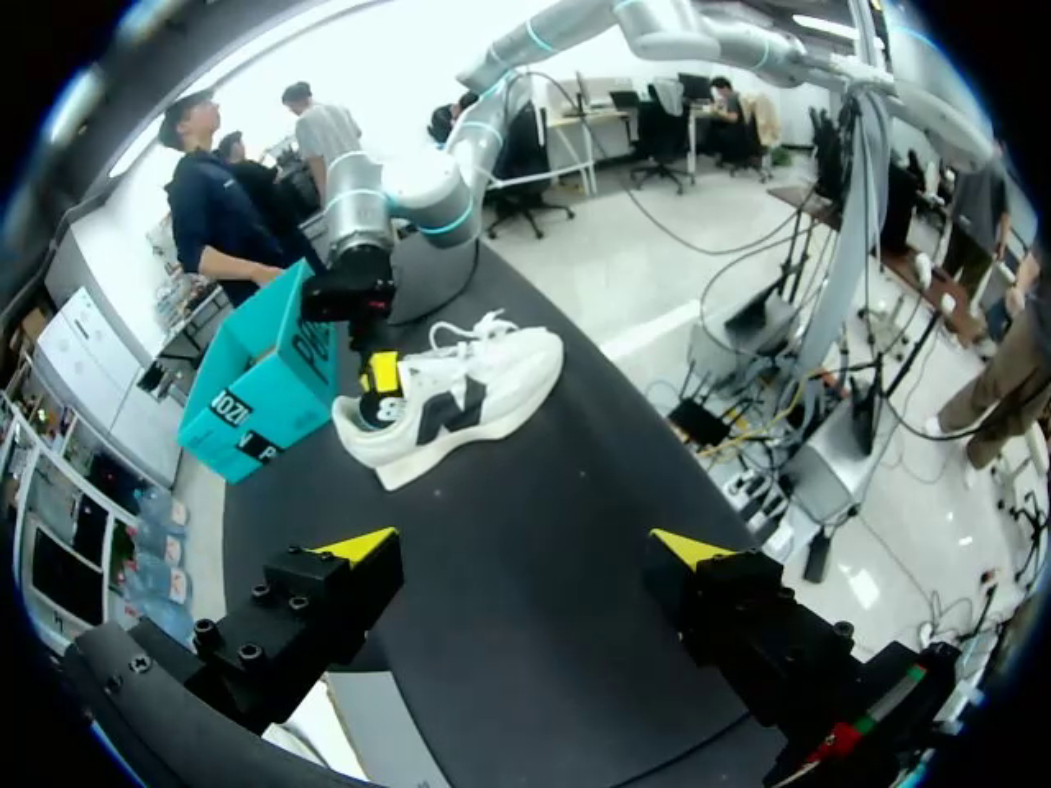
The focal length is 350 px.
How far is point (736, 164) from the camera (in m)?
2.85
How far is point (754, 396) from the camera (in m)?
1.00
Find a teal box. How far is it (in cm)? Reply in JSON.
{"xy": [250, 409], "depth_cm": 40.1}
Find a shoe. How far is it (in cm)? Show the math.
Location: (477, 389)
Edge pixels: (422, 353), (487, 439)
Apparent size = sqrt((487 - 422)**2 + (439 - 353)**2) = 108 px
Real size ~ 12.4 cm
Depth = focal length * real size / apparent size = 350 * 12.4 / 108 = 40.2 cm
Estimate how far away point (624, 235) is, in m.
2.14
